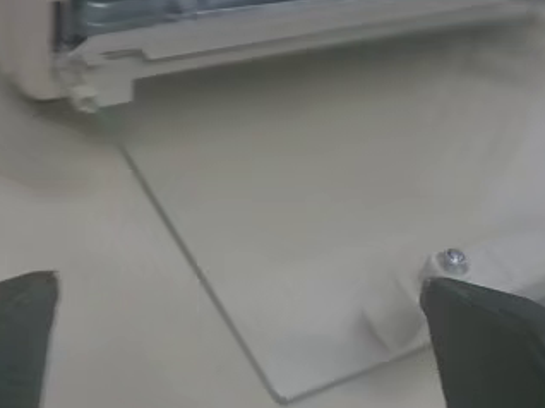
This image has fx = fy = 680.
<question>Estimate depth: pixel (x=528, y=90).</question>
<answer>300 mm.</answer>
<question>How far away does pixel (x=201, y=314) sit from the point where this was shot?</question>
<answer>189 mm.</answer>
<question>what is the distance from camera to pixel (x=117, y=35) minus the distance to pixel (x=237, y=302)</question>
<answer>35 mm.</answer>
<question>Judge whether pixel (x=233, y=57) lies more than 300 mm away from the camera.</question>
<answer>No.</answer>
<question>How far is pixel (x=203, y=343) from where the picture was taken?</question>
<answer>182 mm.</answer>
